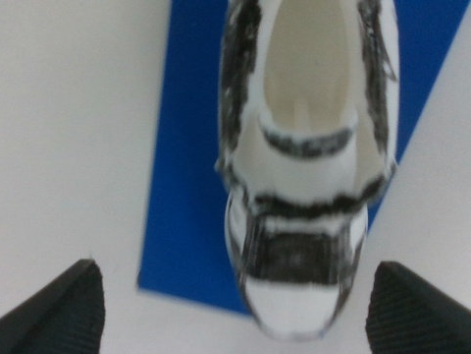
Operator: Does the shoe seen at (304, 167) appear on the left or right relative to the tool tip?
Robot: right
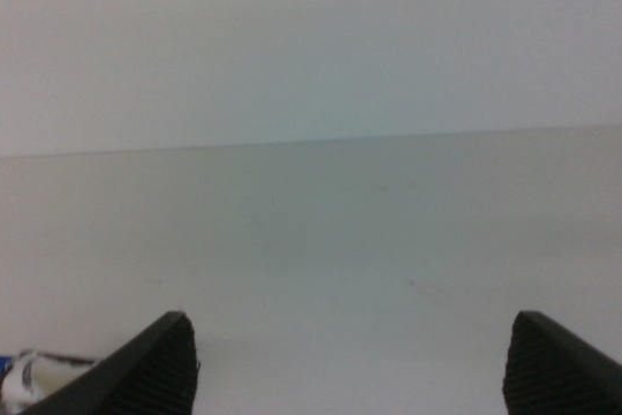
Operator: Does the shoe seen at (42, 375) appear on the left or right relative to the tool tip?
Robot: left
